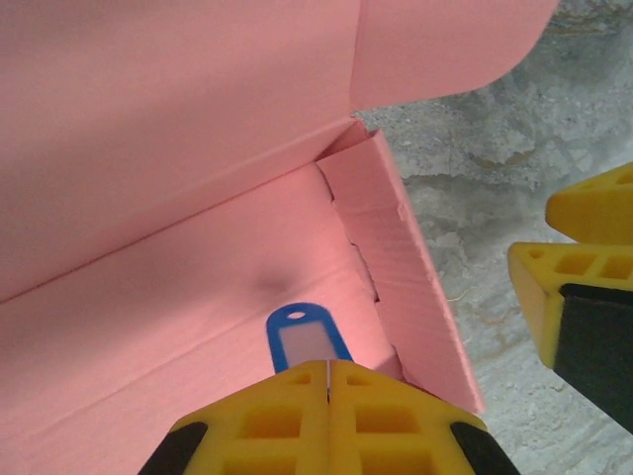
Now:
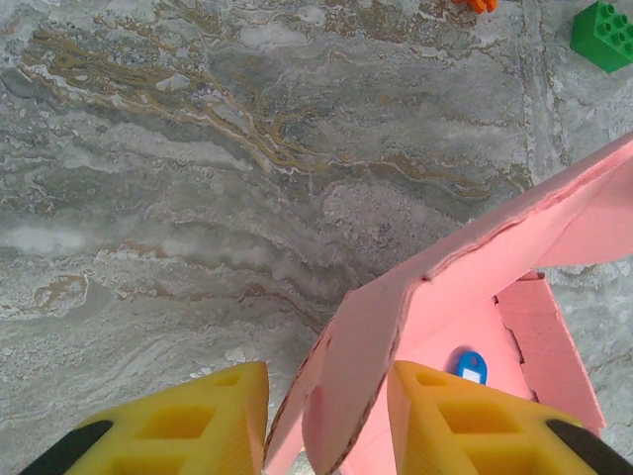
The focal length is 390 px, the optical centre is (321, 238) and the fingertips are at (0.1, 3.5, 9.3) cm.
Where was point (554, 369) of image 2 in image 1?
[412, 311]
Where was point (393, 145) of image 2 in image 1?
out of view
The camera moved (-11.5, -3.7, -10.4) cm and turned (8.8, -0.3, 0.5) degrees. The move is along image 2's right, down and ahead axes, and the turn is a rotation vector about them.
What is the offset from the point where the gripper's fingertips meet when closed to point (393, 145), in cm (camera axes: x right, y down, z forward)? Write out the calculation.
In image 1: out of view, so can't triangulate
Estimated depth ~ 24.2 cm
Right of the camera = (x - centre x) * depth / focal length = (393 - 321) * 24.2 / 390 = 4.5 cm
Down from the camera = (y - centre y) * depth / focal length = (145 - 238) * 24.2 / 390 = -5.8 cm
Offset = (right, down, depth) - fingertips = (4.5, -5.8, 24.2) - (0.1, 3.5, 9.3) = (4.4, -9.3, 14.9) cm
Would the fingertips close on that exact spot? no
